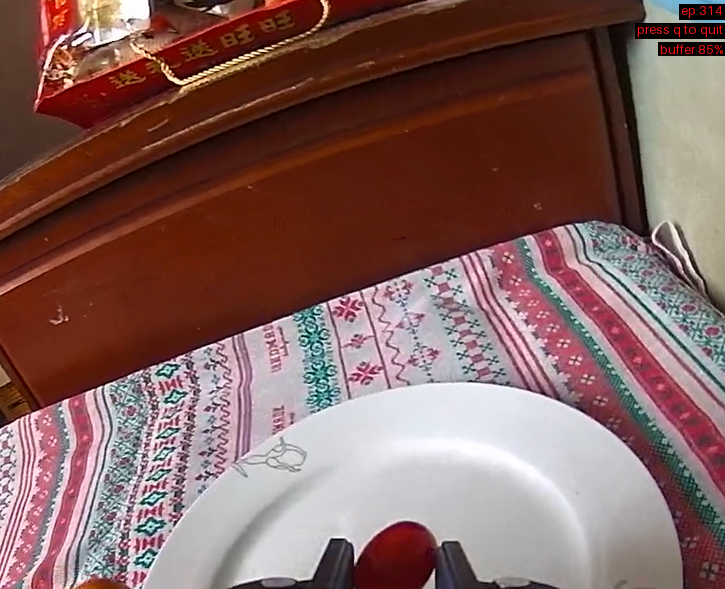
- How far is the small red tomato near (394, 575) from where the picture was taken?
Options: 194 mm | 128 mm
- 128 mm
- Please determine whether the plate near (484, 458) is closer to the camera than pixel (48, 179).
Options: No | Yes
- Yes
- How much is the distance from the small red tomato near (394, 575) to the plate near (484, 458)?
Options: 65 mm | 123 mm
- 123 mm
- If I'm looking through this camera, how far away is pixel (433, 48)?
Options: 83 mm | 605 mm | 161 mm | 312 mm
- 312 mm
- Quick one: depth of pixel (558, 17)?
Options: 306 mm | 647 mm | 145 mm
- 306 mm
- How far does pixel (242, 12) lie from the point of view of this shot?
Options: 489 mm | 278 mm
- 489 mm
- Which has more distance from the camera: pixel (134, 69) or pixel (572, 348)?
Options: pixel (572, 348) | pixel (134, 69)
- pixel (134, 69)
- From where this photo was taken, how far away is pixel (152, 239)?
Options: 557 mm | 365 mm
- 365 mm
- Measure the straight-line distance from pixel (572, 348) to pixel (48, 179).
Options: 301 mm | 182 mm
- 301 mm
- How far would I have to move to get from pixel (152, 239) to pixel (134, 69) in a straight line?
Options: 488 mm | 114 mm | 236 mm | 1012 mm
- 236 mm
